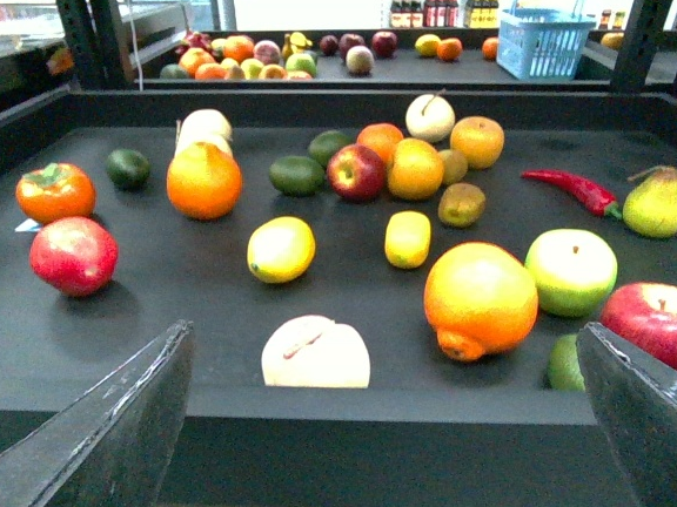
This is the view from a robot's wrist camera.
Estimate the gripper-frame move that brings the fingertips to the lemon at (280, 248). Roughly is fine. In the end effector's own frame, reaching the lemon at (280, 248) takes a move of 8 cm left, 19 cm down and 34 cm forward.
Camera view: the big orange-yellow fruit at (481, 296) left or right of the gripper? Right.
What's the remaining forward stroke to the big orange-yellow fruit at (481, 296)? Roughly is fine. 23 cm more.
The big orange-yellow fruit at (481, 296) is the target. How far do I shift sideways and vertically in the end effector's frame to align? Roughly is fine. Move the gripper 10 cm right and 16 cm down.
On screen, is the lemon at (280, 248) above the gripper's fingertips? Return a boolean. True.
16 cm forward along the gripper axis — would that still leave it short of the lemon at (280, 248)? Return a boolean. True
